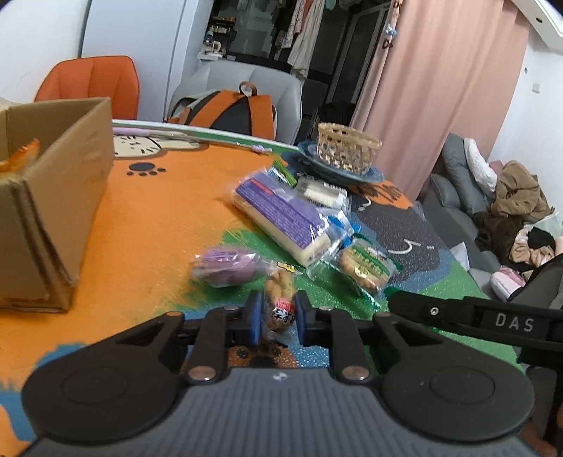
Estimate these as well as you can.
What depth would a depth sensor at the camera report for point (x=90, y=165)? Answer in inches. Round it.
6
I need to know which of point (x=415, y=84) and point (x=99, y=264) is farther from the camera.
point (x=415, y=84)
Need the farther of point (x=403, y=176) and point (x=210, y=237) from the camera.
point (x=403, y=176)
From the camera, how far is point (x=166, y=390)? Answer in inches. Round it.
2
Could you tell me how far apart point (x=99, y=264) and point (x=90, y=165) really are? Answer in inches. Round it.
3
